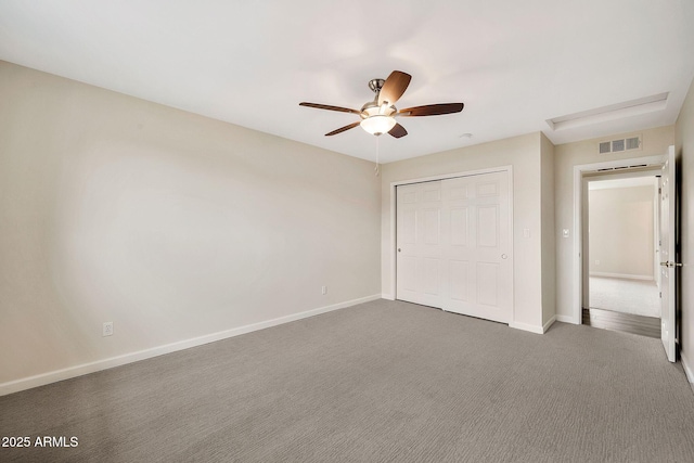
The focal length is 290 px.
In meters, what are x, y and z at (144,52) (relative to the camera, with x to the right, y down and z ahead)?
(-1.48, -1.31, 2.13)

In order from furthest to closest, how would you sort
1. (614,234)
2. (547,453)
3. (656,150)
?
(614,234), (656,150), (547,453)

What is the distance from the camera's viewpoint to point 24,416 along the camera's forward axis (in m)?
1.98

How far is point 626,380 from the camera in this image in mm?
2463

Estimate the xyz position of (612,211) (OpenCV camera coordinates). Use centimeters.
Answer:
(710, -52, 782)

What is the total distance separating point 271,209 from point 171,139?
1.34 meters

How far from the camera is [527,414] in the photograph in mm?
2008

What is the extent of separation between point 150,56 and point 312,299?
3298 mm

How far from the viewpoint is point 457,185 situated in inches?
175

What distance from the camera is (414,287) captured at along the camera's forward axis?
16.4 ft

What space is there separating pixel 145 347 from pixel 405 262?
150 inches

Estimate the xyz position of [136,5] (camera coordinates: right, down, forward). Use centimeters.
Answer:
(-122, -131, 169)

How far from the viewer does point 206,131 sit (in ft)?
10.8

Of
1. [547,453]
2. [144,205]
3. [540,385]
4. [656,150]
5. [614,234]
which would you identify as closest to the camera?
[547,453]

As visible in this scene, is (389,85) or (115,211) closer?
(389,85)

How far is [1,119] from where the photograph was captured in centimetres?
223

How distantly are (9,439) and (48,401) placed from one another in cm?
42

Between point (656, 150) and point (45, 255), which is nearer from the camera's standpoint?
point (45, 255)

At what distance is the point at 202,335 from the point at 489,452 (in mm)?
2898

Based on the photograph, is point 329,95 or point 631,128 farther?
point 631,128

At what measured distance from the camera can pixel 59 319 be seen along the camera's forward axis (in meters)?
2.45

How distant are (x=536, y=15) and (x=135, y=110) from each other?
3361mm

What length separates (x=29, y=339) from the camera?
233cm
